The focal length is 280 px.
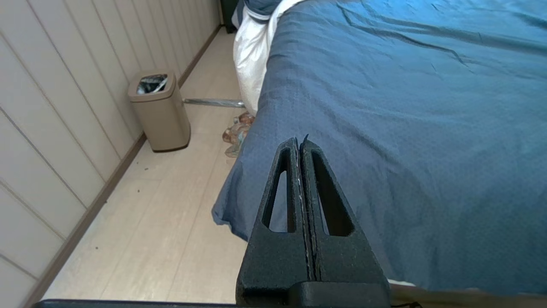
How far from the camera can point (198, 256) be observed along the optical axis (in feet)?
3.277

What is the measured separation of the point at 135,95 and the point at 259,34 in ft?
1.854

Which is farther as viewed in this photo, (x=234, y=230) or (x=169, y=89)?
(x=169, y=89)

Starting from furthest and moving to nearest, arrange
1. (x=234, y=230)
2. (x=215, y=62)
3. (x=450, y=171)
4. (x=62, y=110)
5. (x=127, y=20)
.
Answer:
(x=215, y=62), (x=127, y=20), (x=62, y=110), (x=234, y=230), (x=450, y=171)

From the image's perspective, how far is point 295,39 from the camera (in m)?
0.664

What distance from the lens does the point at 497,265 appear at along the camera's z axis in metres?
0.412

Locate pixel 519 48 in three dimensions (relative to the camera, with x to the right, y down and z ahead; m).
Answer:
(0.524, -0.237, 0.591)

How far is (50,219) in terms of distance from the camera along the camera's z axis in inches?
38.06

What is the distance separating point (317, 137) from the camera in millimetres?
430

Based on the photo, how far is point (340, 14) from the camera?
2.536ft

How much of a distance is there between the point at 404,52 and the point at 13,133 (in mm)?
1081

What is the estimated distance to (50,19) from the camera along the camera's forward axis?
85.4cm

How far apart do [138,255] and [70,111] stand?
56.7 cm

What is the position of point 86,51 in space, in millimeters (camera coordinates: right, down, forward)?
(-680, -389, 996)

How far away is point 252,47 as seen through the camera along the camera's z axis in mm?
1000

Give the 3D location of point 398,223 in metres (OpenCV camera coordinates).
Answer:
(0.191, 0.100, 0.425)

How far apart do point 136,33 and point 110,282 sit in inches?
41.57

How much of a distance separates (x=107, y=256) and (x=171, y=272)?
278mm

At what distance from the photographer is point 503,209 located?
38.4 centimetres

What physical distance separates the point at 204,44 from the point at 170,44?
0.465m

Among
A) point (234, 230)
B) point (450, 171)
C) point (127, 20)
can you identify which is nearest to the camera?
point (450, 171)

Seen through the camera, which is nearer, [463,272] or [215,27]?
[463,272]
